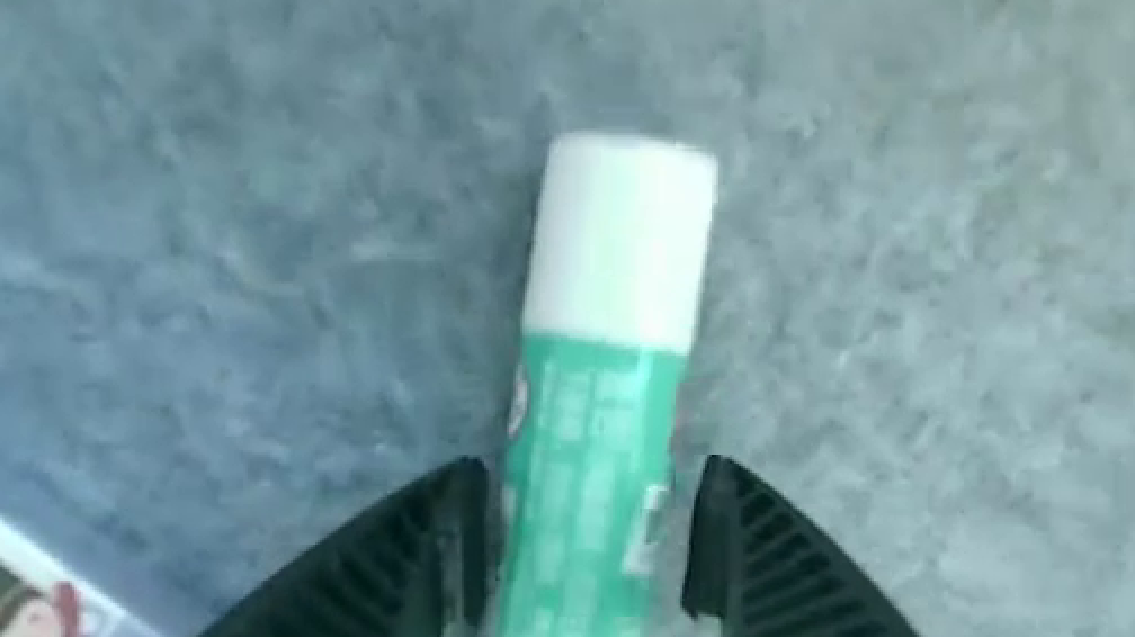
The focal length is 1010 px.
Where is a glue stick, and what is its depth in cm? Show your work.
Location: (624, 212)
Edges: (505, 478), (666, 501)
Apparent size = √((666 − 505)² + (501 − 478)²) = 163 px
True size ≈ 1.9 cm
Distance from the camera = focal length × true size / apparent size = 1010 × 1.9 / 163 = 11.8 cm
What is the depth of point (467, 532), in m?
0.11
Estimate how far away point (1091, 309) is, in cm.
13.9
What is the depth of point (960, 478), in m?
0.14
